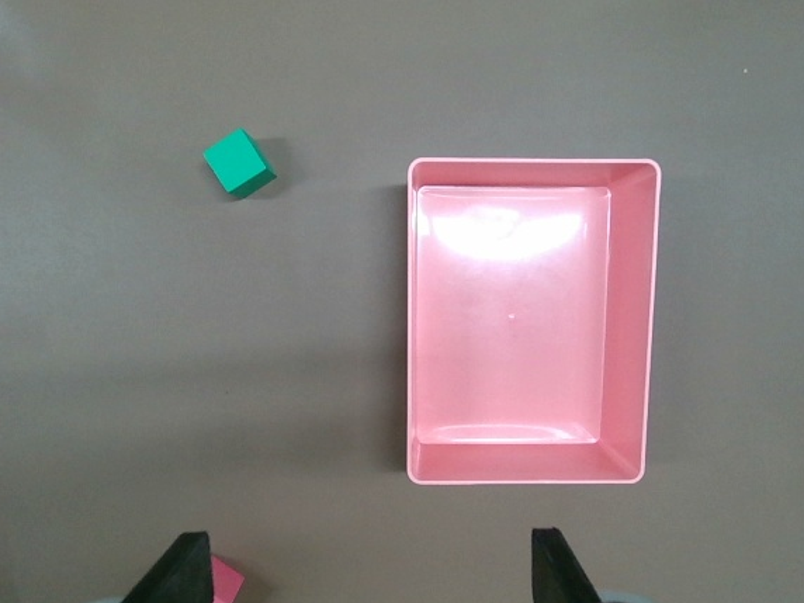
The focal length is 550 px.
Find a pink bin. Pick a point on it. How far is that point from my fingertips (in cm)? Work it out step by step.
Where the fingertips would meet: at (372, 537), depth ≈ 16.4 cm
Pink bin: at (631, 323), depth ≈ 57.2 cm
Ahead = object depth − fingertip depth = 57.2 − 16.4 = 40.8 cm
Right of the fingertips ≈ 24.7 cm
Down from the fingertips ≈ -7.6 cm
Distance = √(ahead² + right² + down²) = √(40.8² + 24.7² + (-7.6)²) = 48.3 cm
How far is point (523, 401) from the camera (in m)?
0.645
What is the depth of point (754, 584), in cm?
67.4
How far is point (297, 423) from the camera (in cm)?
64.7
